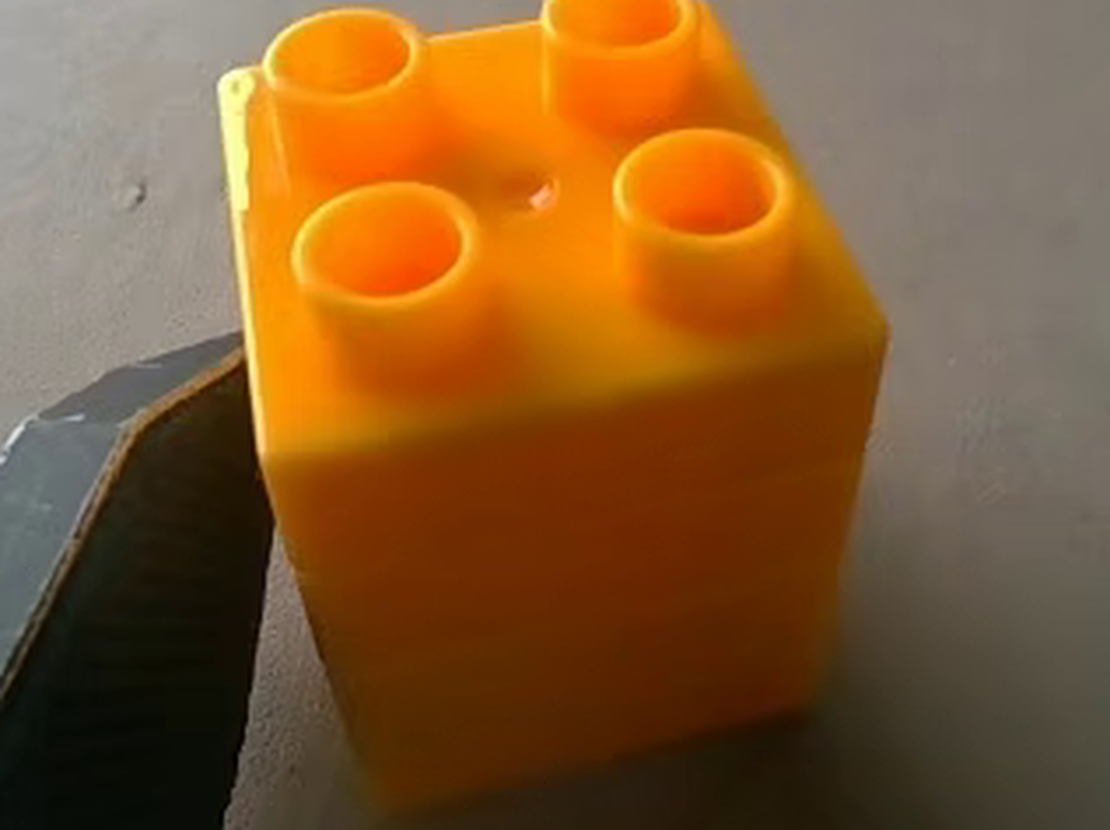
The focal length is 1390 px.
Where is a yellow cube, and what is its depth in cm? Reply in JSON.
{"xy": [544, 397], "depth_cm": 7.1}
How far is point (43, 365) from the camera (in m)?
0.126
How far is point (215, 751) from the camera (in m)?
0.082
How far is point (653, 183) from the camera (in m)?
0.077
